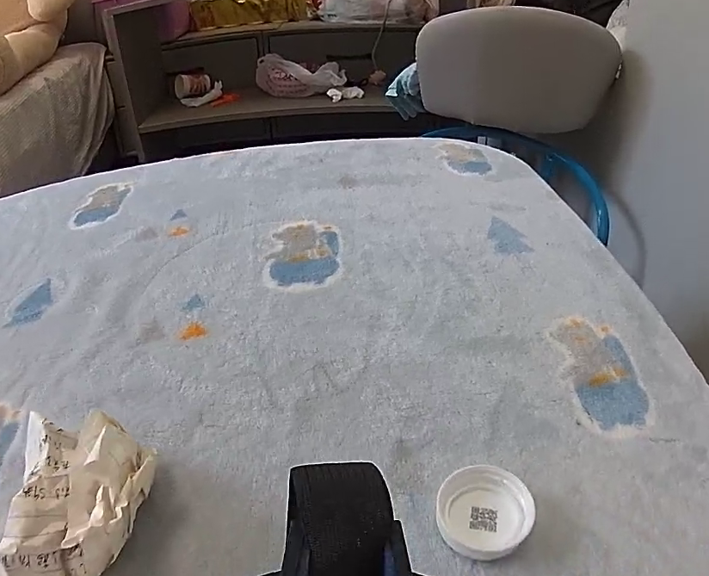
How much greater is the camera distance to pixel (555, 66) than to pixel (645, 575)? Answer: 24.0 inches.
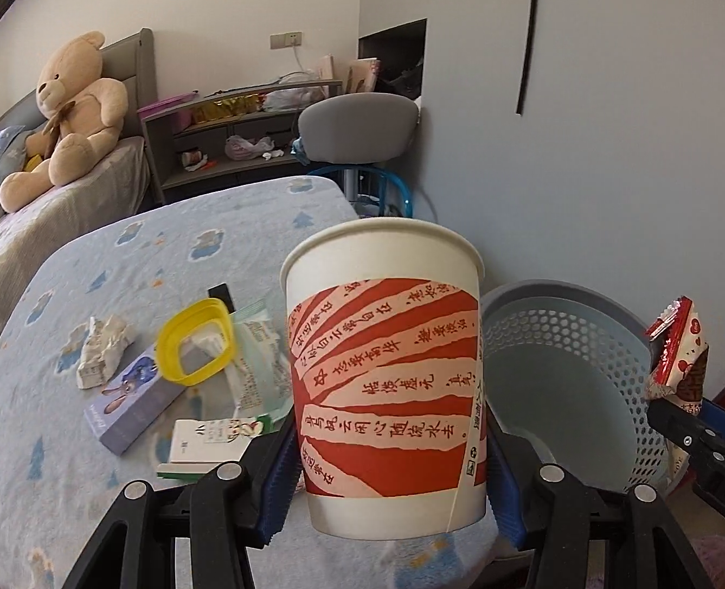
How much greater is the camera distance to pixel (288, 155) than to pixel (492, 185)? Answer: 24.8 inches.
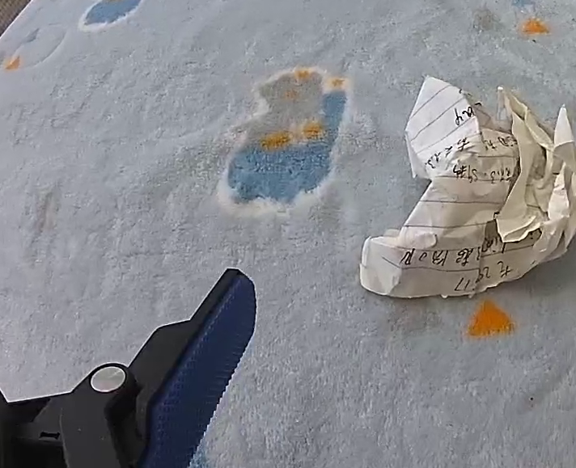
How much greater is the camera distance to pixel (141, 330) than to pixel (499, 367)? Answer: 1.4 inches.
